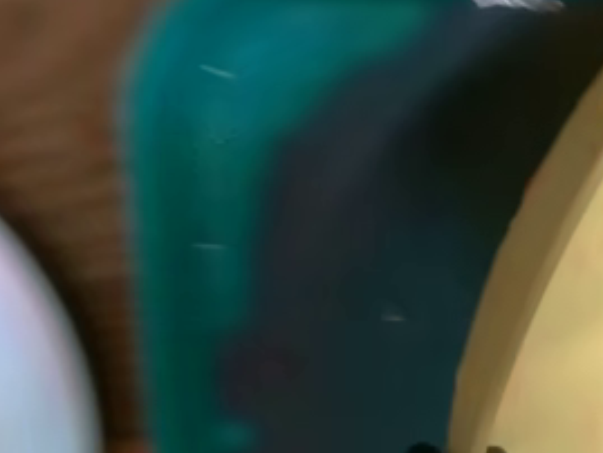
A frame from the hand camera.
I want to know how far the spot at (494, 196) is from the camera. Use m. Answer in a sentence.
It's about 0.191 metres away.
What's the z-distance of the spot at (492, 155) from the camera? Use m. Answer in a sentence.
The camera is 0.190 metres from the spot at (492, 155).
I'd like the distance from the camera to the spot at (124, 86). Use m. Answer in a sentence.
Its depth is about 0.208 metres.
Estimate the distance from the camera to the spot at (155, 185). Use m. Answer in a sentence.
It's roughly 0.206 metres from the lens.
